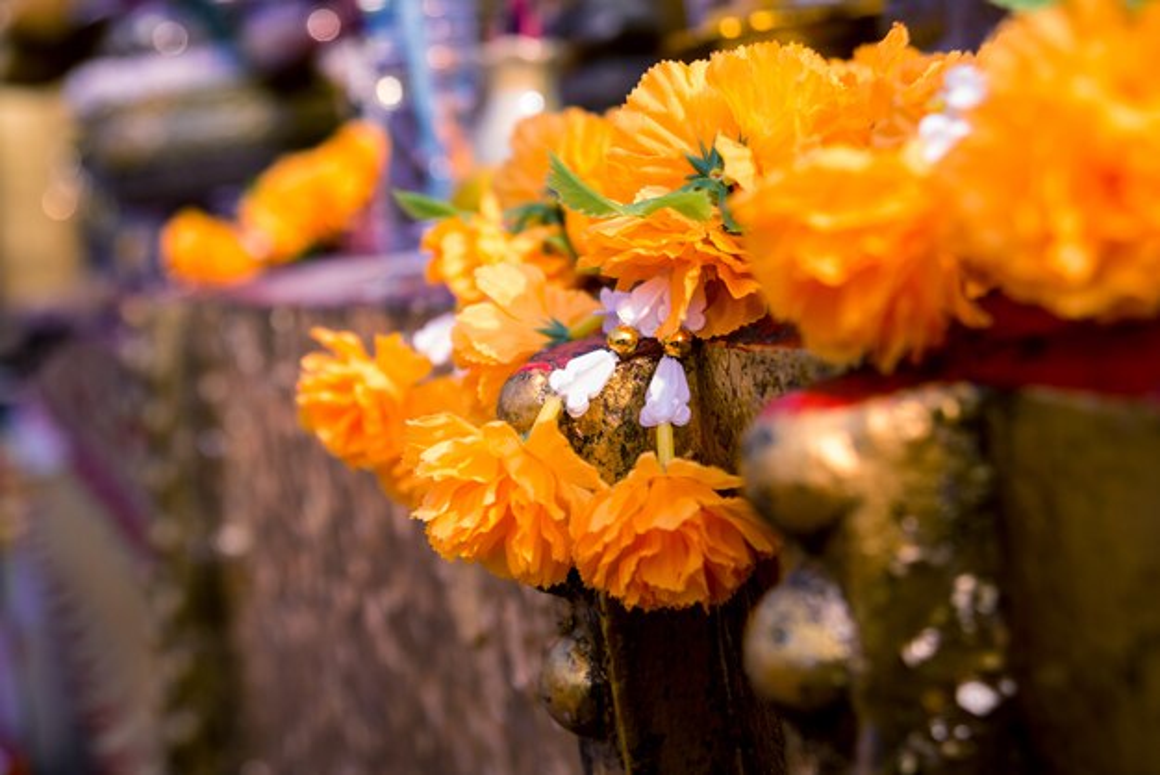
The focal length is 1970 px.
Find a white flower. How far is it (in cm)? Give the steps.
Pixel: (649, 306)
Edge pixels: (605, 308), (705, 306)
Size in the image = sqrt((705 - 605)^2 + (308 - 306)^2) = 100 px
Actual size ≈ 3.1 cm
Distance = focal length * actual size / size in the image = 1970 * 3.1 / 100 = 61.1 cm
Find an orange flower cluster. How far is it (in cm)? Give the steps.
Pixel: (740, 152)
Edge pixels: (588, 267), (907, 34)
Size in the image = sqrt((907 - 588)^2 + (267 - 34)^2) = 395 px
Actual size ≈ 11.6 cm
Distance = focal length * actual size / size in the image = 1970 * 11.6 / 395 = 57.9 cm
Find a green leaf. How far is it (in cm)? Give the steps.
Pixel: (612, 208)
Edge pixels: (549, 186), (712, 212)
Size in the image = sqrt((712 - 549)^2 + (212 - 186)^2) = 165 px
Actual size ≈ 5.1 cm
Distance = focal length * actual size / size in the image = 1970 * 5.1 / 165 = 60.9 cm
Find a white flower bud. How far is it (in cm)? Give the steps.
Pixel: (582, 379)
Edge pixels: (562, 397), (614, 353)
Size in the image = sqrt((614 - 562)^2 + (397 - 353)^2) = 68 px
Actual size ≈ 2.1 cm
Distance = focal length * actual size / size in the image = 1970 * 2.1 / 68 = 60.8 cm
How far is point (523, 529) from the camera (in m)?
0.576
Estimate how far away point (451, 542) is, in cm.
57.5
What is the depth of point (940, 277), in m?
0.488
